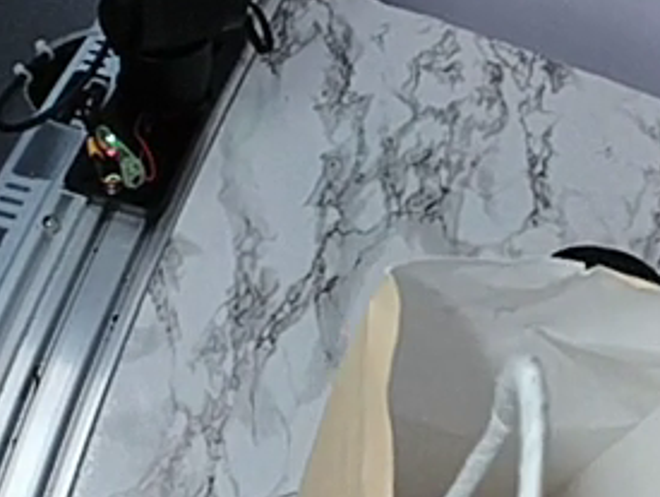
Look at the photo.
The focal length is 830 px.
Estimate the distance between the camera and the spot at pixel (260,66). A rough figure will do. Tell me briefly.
Around 61 cm.

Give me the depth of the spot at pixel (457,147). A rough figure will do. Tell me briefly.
Approximately 59 cm.

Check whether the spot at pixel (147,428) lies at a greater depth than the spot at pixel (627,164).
No

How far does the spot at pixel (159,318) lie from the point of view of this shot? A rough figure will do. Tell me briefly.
48 cm from the camera.

